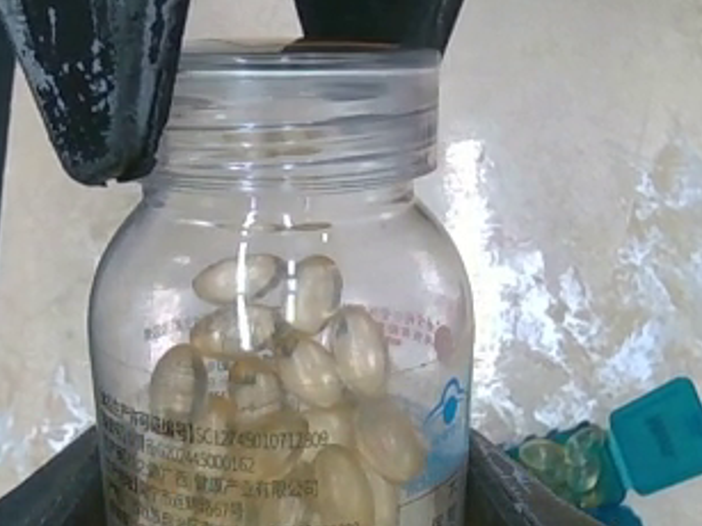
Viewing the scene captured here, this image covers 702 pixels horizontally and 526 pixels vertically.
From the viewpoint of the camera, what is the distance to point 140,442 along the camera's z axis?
0.10 metres

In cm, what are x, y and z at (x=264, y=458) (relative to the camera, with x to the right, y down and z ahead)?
(-1.0, 2.2, 9.9)

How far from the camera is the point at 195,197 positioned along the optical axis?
0.10 metres

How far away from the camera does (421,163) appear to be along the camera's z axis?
108 millimetres

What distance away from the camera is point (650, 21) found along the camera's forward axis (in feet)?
1.25

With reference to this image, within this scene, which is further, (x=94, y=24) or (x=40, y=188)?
(x=40, y=188)

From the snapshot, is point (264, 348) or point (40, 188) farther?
point (40, 188)

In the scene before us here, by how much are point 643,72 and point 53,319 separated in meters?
0.25

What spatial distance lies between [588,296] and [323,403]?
252mm

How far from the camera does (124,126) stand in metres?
0.09

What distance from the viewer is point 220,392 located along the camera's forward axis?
99 mm

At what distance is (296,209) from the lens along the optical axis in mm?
99

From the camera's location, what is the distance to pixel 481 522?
117mm

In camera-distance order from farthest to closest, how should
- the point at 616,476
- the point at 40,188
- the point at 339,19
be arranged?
the point at 40,188
the point at 616,476
the point at 339,19

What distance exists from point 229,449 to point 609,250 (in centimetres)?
26.8

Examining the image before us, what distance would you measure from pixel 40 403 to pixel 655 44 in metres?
0.28

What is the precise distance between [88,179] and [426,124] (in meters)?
0.04

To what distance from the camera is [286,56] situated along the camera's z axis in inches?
3.76

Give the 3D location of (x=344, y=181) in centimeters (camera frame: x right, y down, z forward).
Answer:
(-0.1, -0.9, 9.9)

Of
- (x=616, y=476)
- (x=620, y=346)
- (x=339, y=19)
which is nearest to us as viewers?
(x=339, y=19)

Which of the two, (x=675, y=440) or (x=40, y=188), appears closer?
(x=675, y=440)

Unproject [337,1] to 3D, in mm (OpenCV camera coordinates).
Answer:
(-2, -34, 120)
